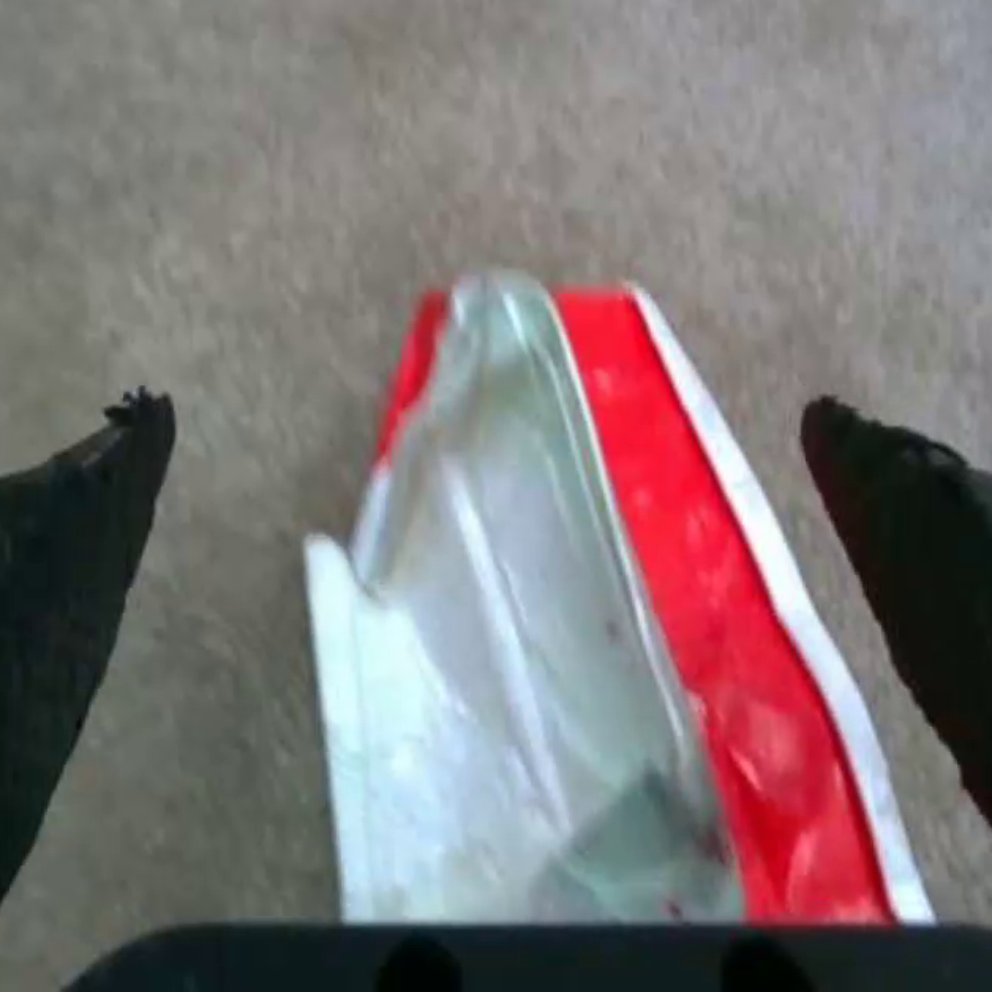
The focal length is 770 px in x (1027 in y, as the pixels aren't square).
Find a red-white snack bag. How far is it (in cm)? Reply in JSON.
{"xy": [597, 717], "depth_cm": 11.2}
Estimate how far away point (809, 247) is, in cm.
23.5
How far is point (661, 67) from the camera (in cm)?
26.4
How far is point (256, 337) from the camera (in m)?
0.193
